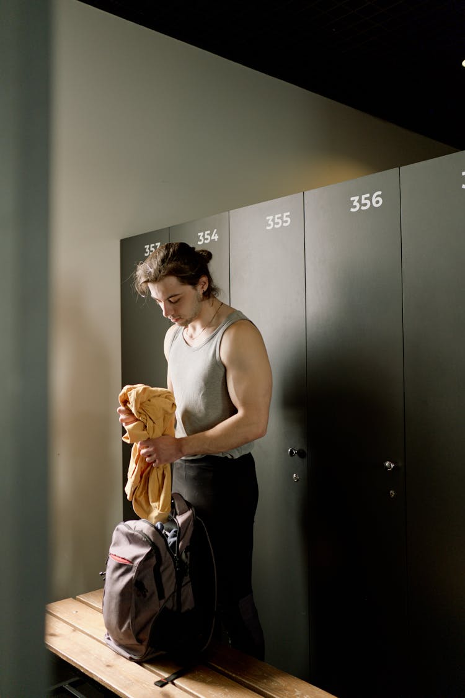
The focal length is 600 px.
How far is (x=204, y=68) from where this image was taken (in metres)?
3.38

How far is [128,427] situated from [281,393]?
665mm

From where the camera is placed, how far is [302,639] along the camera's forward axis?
2.23 metres

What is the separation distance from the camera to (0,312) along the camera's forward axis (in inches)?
10.3

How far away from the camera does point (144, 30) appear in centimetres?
311

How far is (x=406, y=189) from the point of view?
1.88 metres

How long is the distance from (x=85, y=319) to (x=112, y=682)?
67.1 inches

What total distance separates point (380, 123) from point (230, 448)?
11.1 ft

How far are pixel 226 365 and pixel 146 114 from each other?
6.00 ft

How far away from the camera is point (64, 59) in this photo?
2820mm

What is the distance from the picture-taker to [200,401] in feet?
6.46

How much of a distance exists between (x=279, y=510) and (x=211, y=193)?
1929 millimetres

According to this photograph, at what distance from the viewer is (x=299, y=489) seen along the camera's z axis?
7.30 ft

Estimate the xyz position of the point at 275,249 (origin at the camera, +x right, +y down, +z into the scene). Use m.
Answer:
(0.17, -0.38, 2.30)

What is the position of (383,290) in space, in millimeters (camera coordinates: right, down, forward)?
(492, -190, 1953)

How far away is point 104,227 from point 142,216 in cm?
24

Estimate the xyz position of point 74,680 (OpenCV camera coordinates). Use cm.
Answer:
(-54, 112, 203)

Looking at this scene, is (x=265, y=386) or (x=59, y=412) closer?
(x=265, y=386)

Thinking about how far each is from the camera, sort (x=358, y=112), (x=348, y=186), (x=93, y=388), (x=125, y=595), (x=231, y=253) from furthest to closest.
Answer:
(x=358, y=112), (x=93, y=388), (x=231, y=253), (x=348, y=186), (x=125, y=595)

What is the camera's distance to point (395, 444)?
1.93 m

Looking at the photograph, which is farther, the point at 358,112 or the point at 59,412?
the point at 358,112

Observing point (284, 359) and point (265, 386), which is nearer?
point (265, 386)

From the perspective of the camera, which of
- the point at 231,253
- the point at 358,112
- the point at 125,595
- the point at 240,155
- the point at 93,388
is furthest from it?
the point at 358,112
